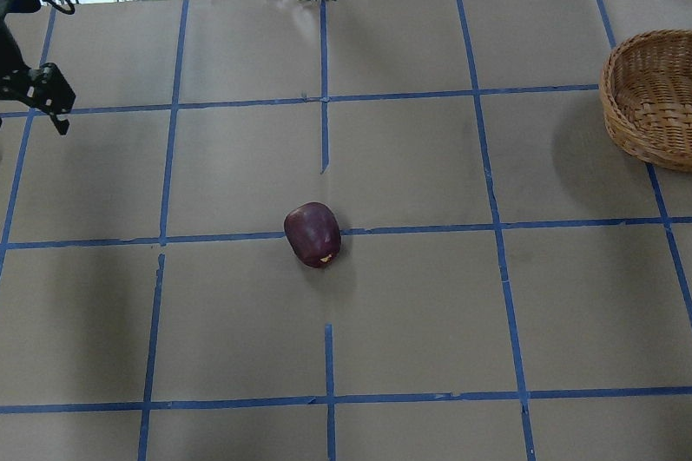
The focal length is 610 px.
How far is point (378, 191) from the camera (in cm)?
90.6
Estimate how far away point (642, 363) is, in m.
0.783
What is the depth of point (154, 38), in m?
1.052
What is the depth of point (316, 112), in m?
0.977
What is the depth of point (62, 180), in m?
0.947
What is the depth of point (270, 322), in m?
0.833
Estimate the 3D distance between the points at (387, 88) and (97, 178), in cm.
48.3
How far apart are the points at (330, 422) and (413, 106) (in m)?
0.504
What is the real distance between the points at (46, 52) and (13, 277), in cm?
41.8
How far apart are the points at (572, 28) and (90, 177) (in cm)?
82.4
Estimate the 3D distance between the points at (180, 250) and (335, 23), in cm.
47.7
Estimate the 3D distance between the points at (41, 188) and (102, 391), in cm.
34.5
